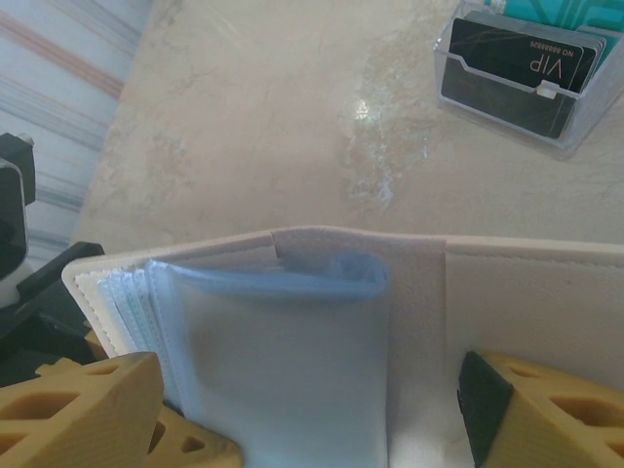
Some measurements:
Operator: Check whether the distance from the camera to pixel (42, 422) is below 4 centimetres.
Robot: no
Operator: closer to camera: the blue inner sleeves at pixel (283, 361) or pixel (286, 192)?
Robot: the blue inner sleeves at pixel (283, 361)
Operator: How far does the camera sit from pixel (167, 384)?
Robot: roughly 11.4 centimetres
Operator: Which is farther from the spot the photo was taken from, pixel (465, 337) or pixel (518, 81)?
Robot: pixel (518, 81)
